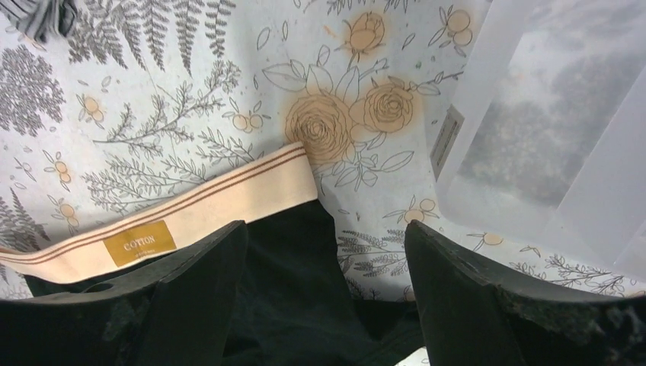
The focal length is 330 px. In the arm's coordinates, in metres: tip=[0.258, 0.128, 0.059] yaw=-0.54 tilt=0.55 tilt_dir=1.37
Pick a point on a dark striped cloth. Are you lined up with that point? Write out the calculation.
Dark striped cloth: at (41, 18)
Spot straight below the gripper: (343, 185)
Error right in the picture ≈ -0.169 m
Error up in the picture ≈ 0.096 m
Picture right, in the arm's axes = (cos(yaw), sin(yaw)) = (cos(-0.54), sin(-0.54)) = (0.858, -0.514)
Picture up, in the arm's axes = (-sin(yaw), cos(yaw)) = (0.514, 0.858)
Move = error right × picture right + error up × picture up = -0.169 × (0.858, -0.514) + 0.096 × (0.514, 0.858) = (-0.096, 0.169) m
Target = tip + move = (0.258, 0.128) + (-0.096, 0.169) = (0.162, 0.297) m
Distance to move = √((-0.096)² + 0.169²) = 0.194 m
Lined up (within 0.02 m)? 0.194 ≥ 0.02, so no
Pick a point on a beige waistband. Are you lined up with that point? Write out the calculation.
Beige waistband: at (267, 186)
Spot straight below the gripper: (343, 185)
Error right in the picture ≈ -0.047 m
Error up in the picture ≈ -0.001 m
Picture right, in the arm's axes = (cos(yaw), sin(yaw)) = (cos(-0.54), sin(-0.54)) = (0.858, -0.514)
Picture up, in the arm's axes = (-sin(yaw), cos(yaw)) = (0.514, 0.858)
Move = error right × picture right + error up × picture up = -0.047 × (0.858, -0.514) + (-0.001) × (0.514, 0.858) = (-0.041, 0.023) m
Target = tip + move = (0.258, 0.128) + (-0.041, 0.023) = (0.217, 0.151) m
Distance to move = √((-0.041)² + 0.023²) = 0.047 m
Lined up (within 0.02 m)? 0.047 ≥ 0.02, so no
